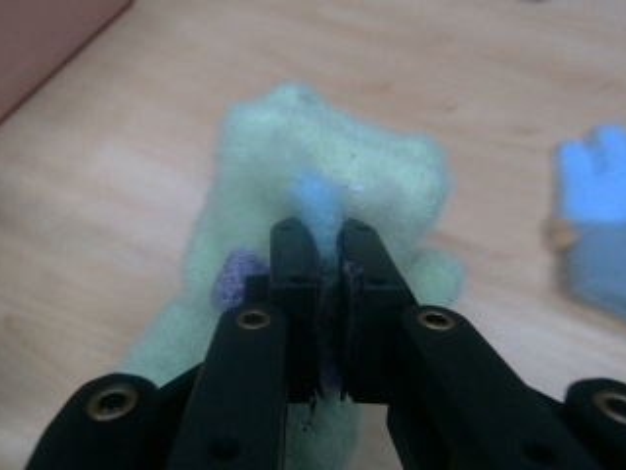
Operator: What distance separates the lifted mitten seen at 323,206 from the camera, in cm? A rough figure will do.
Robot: I'd estimate 9 cm.
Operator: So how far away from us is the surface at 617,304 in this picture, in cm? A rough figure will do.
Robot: Maybe 20 cm.
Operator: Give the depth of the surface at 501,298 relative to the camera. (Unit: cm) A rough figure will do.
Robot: Somewhere near 21 cm.
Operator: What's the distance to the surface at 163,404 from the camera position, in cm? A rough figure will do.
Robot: Depth: 6 cm.
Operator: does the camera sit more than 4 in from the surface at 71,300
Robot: Yes
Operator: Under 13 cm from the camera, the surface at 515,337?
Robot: No
